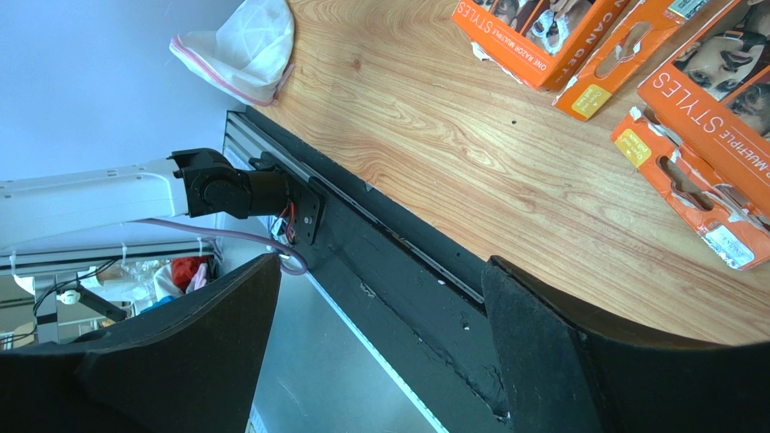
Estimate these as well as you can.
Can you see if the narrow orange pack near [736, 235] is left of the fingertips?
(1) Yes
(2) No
2
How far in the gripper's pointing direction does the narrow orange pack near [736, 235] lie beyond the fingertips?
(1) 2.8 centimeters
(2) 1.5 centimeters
1
